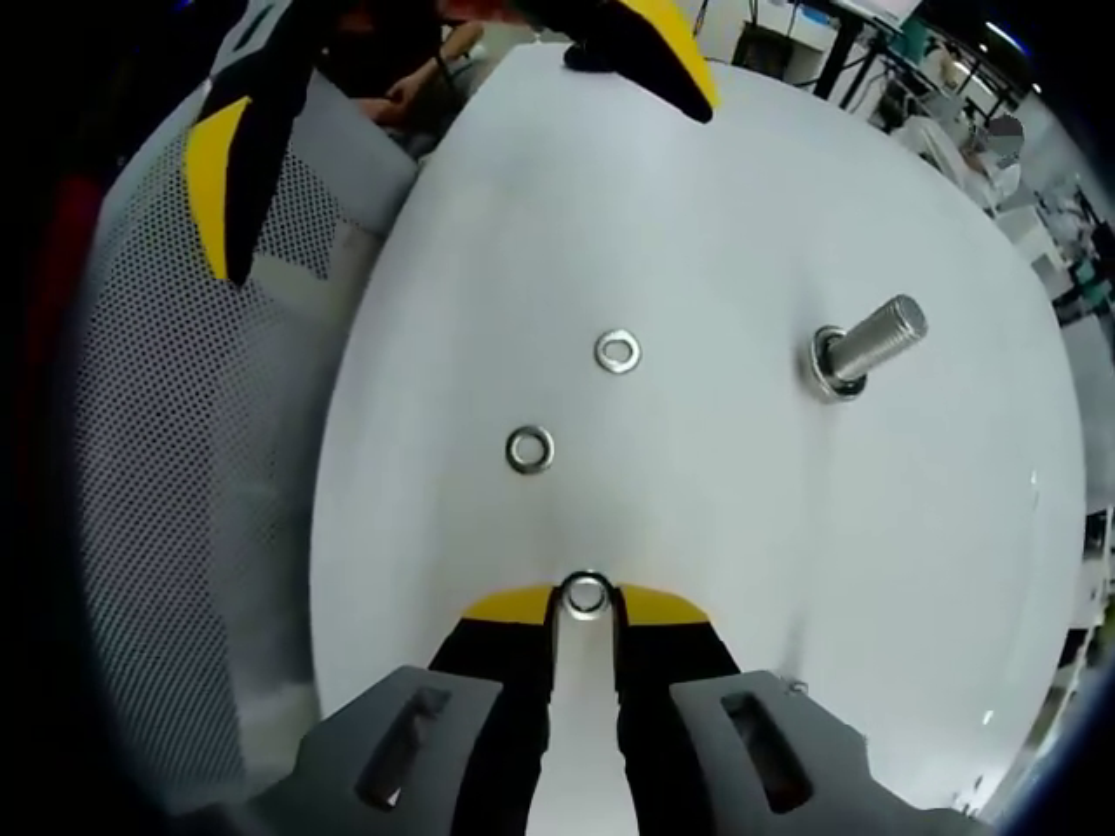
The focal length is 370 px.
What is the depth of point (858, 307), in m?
0.16
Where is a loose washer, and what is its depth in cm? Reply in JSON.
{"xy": [530, 450], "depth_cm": 14.4}
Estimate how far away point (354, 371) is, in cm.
15.4
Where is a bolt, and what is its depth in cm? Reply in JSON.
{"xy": [866, 342], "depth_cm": 10.7}
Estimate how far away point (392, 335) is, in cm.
15.7
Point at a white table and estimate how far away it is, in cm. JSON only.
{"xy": [750, 575], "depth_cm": 13.1}
